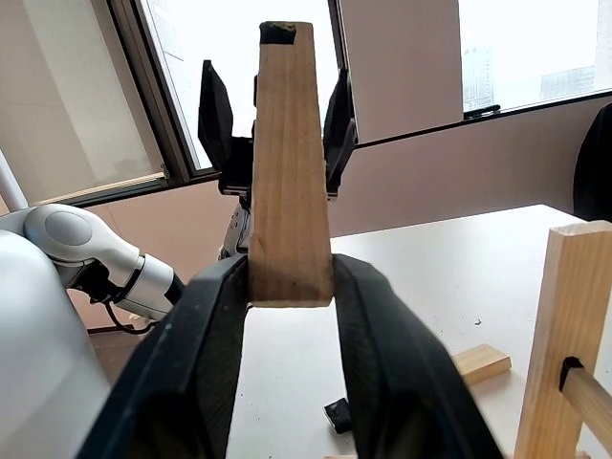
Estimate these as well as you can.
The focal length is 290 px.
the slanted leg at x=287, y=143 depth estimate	5 in
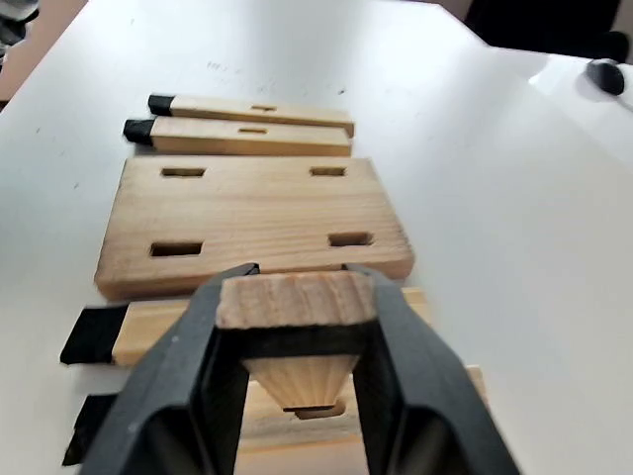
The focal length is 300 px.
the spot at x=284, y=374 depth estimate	3 in
